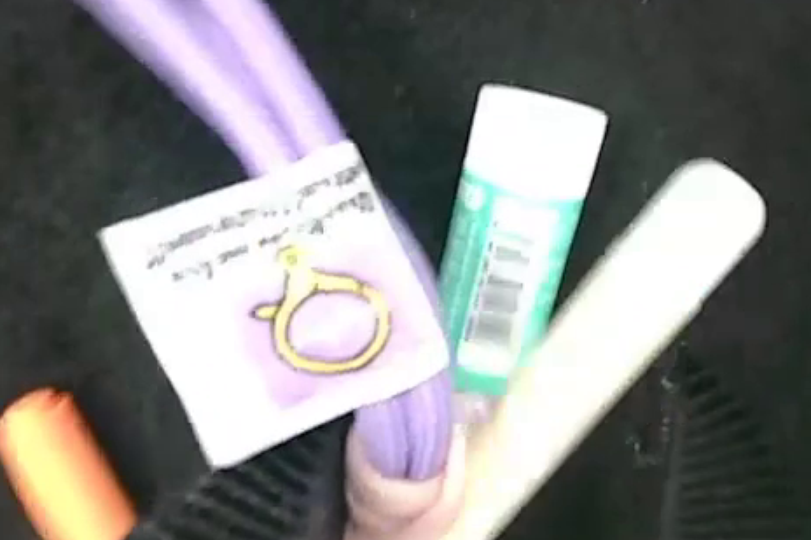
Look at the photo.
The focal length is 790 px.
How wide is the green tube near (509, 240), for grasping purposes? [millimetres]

approximately 20 millimetres

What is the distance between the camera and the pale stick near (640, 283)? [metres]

approximately 0.137 metres

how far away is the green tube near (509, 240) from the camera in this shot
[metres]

approximately 0.128 metres

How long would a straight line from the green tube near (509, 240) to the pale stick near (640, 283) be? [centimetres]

approximately 2.6 centimetres

